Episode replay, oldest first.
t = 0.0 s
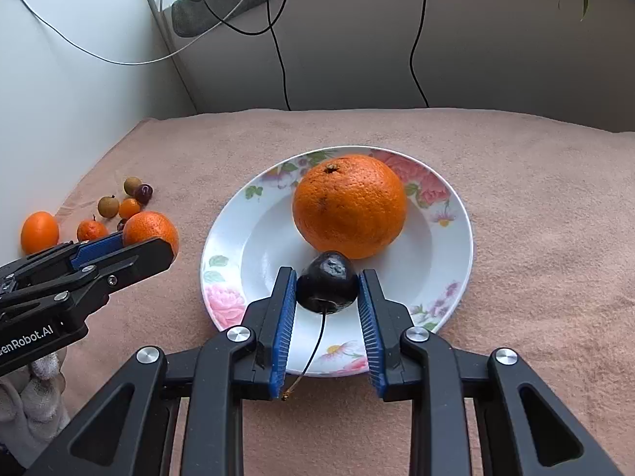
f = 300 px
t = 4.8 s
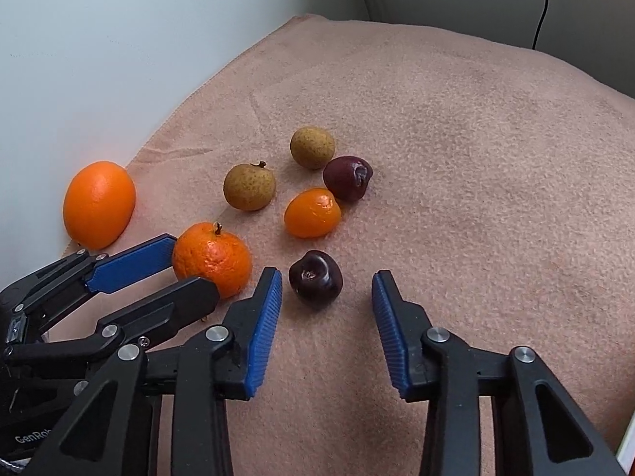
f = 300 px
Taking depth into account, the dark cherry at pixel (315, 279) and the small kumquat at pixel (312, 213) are 0.033 m apart.
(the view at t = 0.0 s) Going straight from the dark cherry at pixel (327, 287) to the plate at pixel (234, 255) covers 0.117 m.
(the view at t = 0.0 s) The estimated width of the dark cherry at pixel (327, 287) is 0.026 m.
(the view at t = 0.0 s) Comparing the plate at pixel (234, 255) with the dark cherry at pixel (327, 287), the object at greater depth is the plate.
